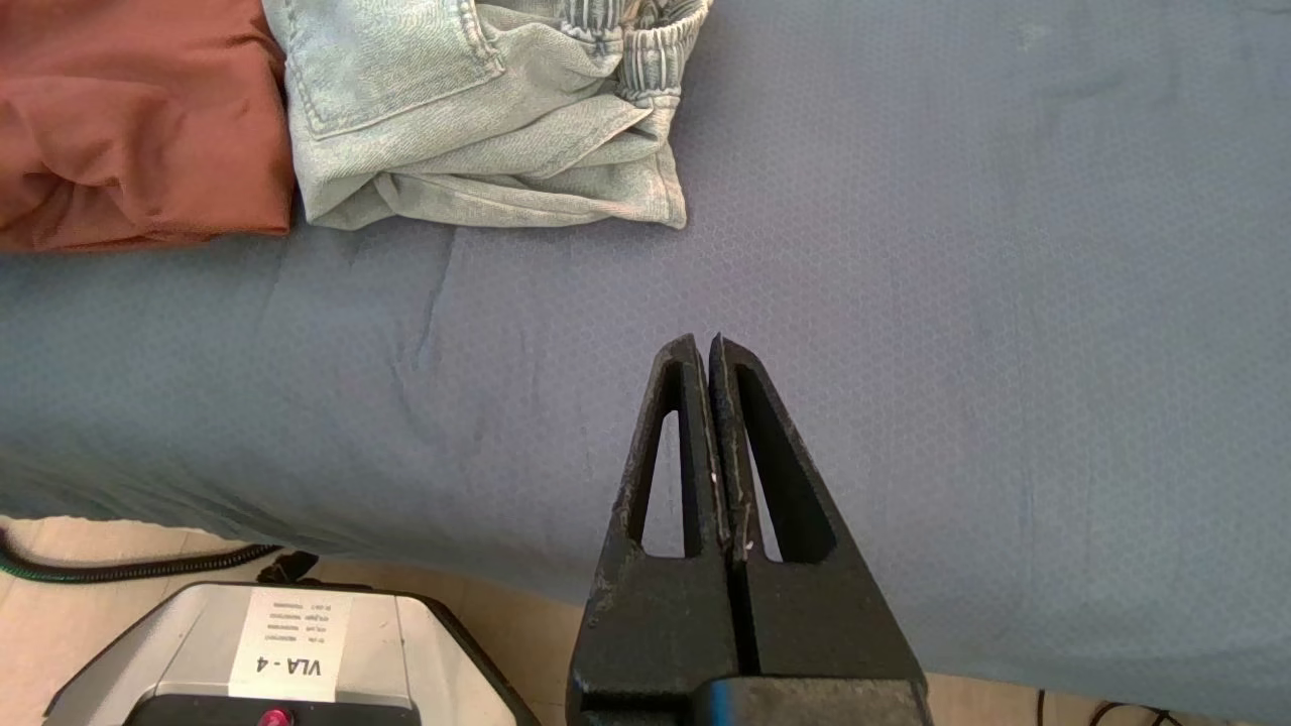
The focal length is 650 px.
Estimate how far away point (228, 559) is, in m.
1.075
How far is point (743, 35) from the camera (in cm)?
59.1
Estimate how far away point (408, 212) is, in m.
0.500
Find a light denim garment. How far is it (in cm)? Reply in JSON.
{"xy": [481, 112], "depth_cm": 42.7}
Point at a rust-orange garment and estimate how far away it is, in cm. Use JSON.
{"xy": [145, 144], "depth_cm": 44.7}
